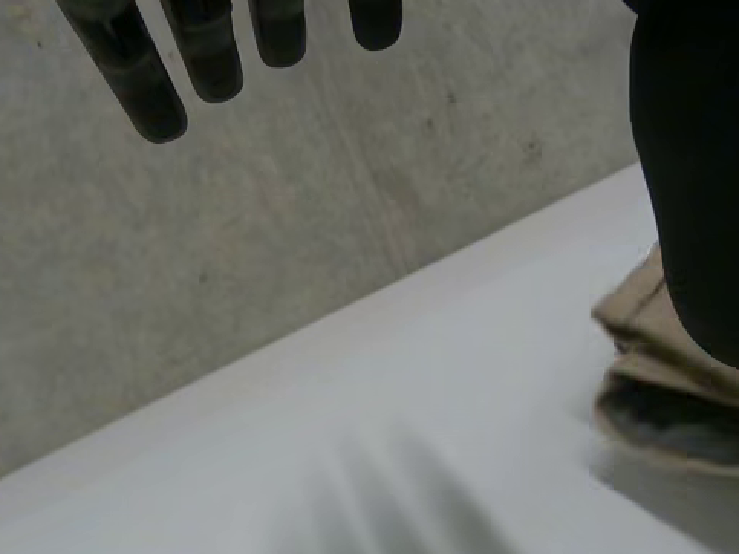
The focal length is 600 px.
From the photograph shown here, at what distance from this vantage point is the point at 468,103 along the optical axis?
704 millimetres

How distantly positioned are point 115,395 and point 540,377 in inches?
17.98

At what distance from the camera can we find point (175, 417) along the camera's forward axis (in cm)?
59.9

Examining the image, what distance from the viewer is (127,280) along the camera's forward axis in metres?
0.639

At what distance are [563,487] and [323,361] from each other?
0.301 m

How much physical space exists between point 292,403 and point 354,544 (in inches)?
7.71

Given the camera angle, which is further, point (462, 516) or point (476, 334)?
point (476, 334)

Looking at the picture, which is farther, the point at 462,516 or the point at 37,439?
the point at 37,439

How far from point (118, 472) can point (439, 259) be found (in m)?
0.404

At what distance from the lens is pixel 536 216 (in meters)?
0.721

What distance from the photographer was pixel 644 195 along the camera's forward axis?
2.148 feet

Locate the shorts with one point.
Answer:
[716,417]

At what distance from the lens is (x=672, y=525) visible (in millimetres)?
277

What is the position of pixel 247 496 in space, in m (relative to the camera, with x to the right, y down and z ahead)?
(-0.086, 0.155, 0.428)

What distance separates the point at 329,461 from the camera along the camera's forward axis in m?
0.430

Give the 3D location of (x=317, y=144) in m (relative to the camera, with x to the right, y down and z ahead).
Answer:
(-0.057, -0.147, 0.668)

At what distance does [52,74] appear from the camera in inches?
23.47

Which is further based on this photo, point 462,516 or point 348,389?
point 348,389
